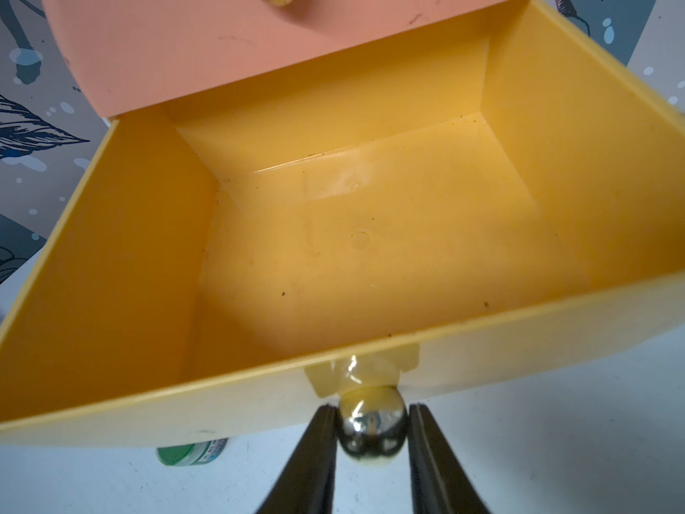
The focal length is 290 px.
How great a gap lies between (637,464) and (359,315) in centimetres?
19.2

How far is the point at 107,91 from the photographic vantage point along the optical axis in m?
0.15

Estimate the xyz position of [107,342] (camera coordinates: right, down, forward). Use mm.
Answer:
(-94, 32, 126)

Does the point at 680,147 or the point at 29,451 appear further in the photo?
the point at 29,451

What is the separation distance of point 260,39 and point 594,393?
278 millimetres

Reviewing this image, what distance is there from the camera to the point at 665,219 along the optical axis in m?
0.08

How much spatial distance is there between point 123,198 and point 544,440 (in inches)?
10.88

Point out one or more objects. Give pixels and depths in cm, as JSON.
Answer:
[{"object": "brass knob", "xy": [371, 427], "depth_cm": 8.0}]

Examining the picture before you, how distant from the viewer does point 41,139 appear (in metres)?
0.45

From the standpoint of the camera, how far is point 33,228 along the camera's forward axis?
0.47 meters

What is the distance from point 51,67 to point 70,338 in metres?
0.51

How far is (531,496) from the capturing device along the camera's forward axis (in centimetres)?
16.7

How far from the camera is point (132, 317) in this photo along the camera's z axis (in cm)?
14.0

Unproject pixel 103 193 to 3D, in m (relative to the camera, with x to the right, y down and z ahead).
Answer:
(-0.106, -0.027, 0.141)

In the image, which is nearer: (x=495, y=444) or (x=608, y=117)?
(x=608, y=117)

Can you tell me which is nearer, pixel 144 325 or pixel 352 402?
pixel 352 402

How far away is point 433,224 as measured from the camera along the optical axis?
16.4 cm

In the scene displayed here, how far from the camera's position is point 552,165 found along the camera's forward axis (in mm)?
131
